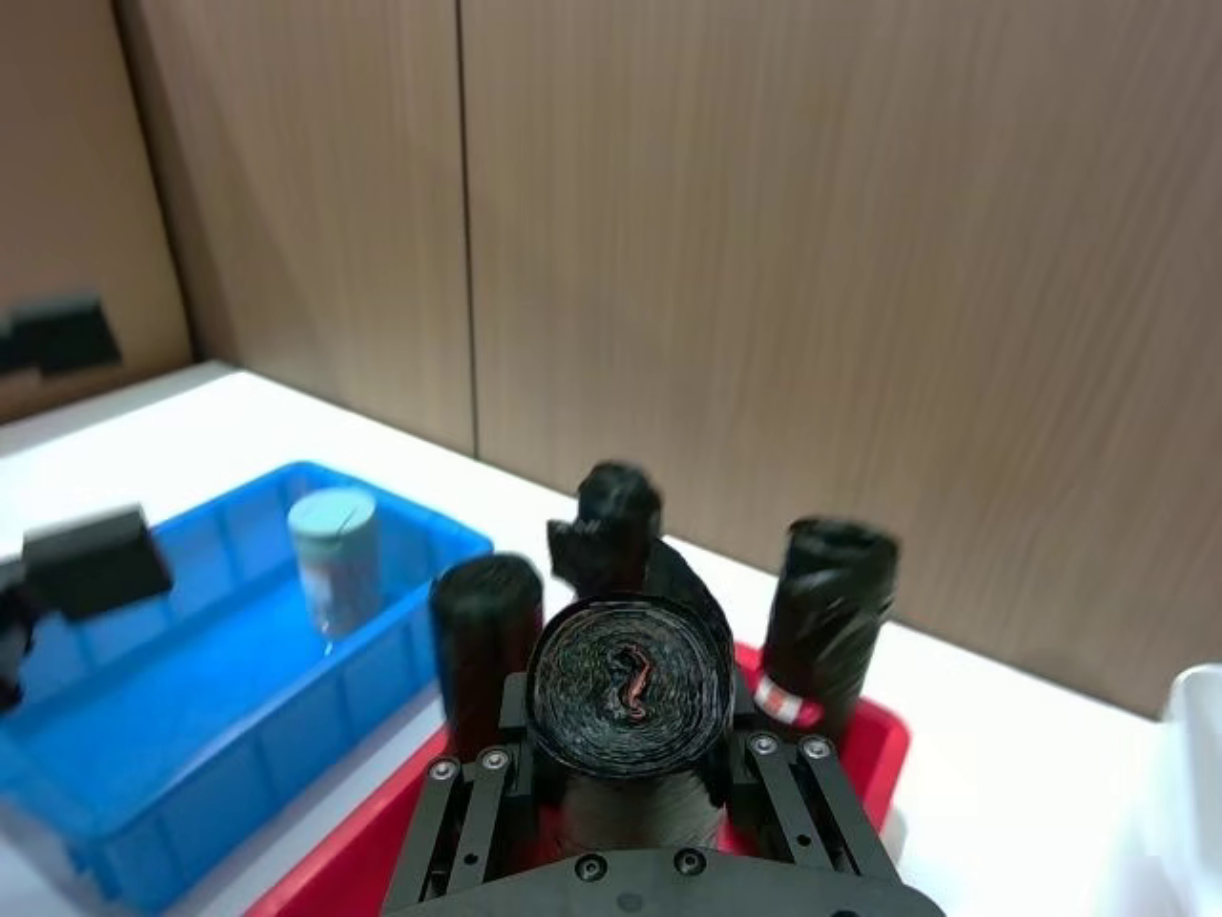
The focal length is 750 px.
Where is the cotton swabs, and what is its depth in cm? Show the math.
Pixel: (335, 558)
Opposite edges: (300, 567), (376, 560)
Span in the image = sqrt((376 - 300)^2 + (567 - 560)^2) = 76 px
Actual span: about 4.3 cm
Distance = focal length * actual span / span in the image = 750 * 4.3 / 76 = 42.4 cm
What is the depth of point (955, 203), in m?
0.393
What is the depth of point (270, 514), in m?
0.500
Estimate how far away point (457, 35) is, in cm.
51.0
